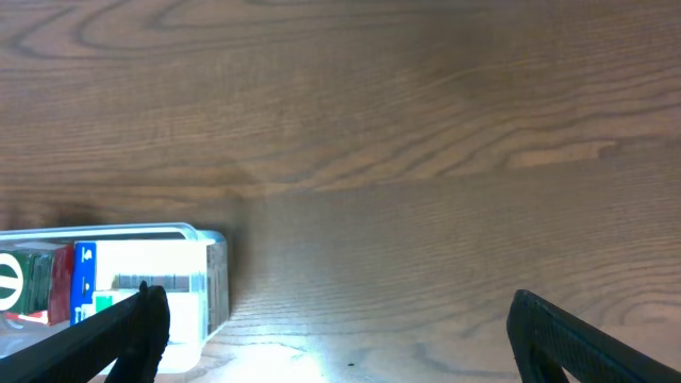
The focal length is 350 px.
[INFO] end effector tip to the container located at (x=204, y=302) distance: 275 millimeters
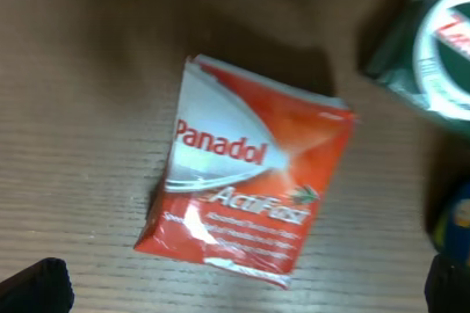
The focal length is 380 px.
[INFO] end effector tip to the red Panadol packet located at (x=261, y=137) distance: 64 millimeters
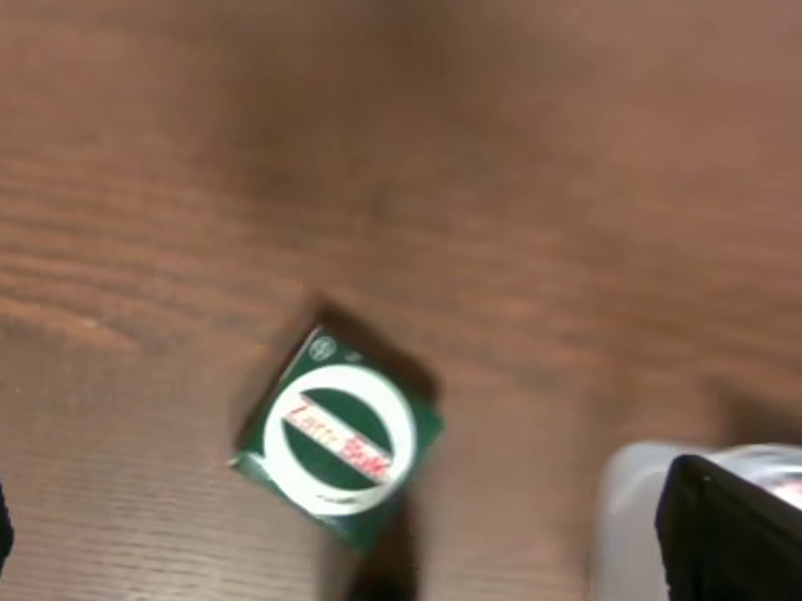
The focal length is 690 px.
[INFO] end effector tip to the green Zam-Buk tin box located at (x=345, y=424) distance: 167 millimeters
